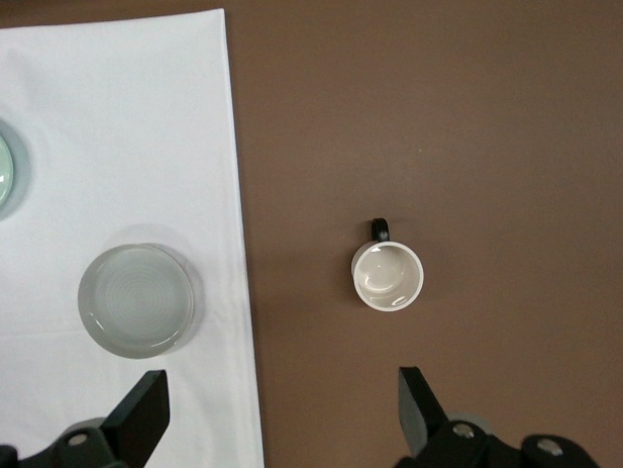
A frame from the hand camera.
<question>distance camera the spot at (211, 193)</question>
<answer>61.5 centimeters</answer>
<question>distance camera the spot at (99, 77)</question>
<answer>60.7 centimeters</answer>
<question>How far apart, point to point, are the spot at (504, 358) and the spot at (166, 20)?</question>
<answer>74.9 centimeters</answer>
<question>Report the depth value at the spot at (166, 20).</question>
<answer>59.8 centimeters</answer>
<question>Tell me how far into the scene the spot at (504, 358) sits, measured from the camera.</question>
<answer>61.8 centimeters</answer>
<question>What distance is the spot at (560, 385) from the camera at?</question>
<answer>61.7 centimeters</answer>
